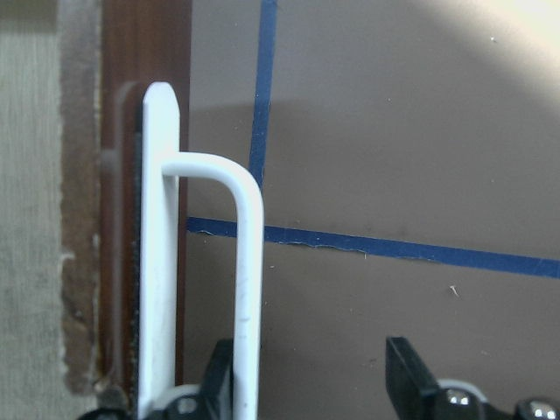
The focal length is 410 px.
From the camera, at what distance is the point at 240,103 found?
0.248 m

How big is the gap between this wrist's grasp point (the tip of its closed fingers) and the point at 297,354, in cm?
9.0

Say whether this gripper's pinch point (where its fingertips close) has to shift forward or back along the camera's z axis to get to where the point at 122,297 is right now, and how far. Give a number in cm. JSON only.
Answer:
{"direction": "back", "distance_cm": 6.4}

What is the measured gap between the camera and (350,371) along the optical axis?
23.9 centimetres

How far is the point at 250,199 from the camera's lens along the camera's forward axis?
0.339 feet

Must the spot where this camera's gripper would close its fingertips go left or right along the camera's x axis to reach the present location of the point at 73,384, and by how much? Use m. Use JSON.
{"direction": "left", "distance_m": 0.062}

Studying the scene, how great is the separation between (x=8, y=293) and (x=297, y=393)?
0.168m

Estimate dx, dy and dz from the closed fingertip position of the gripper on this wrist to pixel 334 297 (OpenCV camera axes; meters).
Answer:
(0.019, -0.007, 0.079)

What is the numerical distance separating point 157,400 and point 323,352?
146mm

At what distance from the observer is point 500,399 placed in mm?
221

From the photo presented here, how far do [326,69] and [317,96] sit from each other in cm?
1.6

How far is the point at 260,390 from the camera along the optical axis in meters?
0.252

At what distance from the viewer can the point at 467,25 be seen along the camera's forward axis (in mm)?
218

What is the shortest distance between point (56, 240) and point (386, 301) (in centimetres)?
17.0

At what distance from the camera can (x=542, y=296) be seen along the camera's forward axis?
0.704ft

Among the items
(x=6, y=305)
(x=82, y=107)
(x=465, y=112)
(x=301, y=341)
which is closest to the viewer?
(x=82, y=107)

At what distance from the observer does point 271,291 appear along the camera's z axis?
9.76 inches

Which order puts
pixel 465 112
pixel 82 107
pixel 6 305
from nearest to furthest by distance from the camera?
pixel 82 107 → pixel 6 305 → pixel 465 112

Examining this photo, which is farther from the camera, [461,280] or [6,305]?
[461,280]

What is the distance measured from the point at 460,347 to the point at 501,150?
0.110m

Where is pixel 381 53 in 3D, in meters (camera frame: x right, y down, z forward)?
(0.056, -0.089, 0.228)

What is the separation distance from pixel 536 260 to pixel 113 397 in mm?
212

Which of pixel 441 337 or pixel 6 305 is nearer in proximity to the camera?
pixel 6 305

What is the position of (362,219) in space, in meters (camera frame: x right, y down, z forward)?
(0.047, 0.004, 0.234)

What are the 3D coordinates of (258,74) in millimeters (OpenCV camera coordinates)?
(-14, -82, 244)

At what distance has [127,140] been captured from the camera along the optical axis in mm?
91
